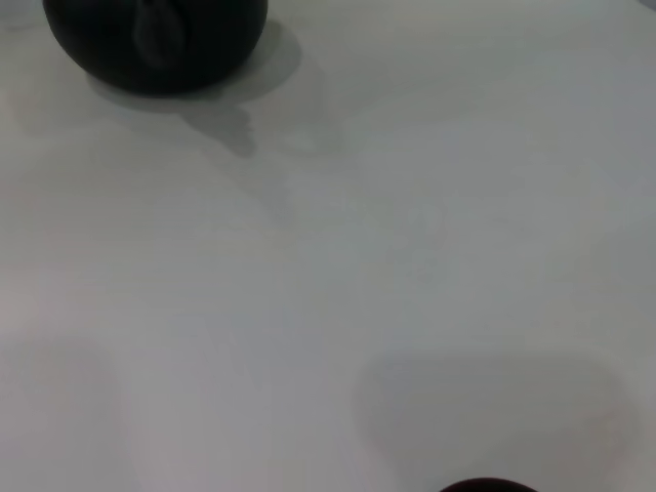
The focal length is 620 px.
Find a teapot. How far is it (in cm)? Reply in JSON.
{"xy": [155, 42], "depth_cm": 30.9}
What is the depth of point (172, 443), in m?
0.22
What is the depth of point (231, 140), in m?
0.34
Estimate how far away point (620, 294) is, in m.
0.26
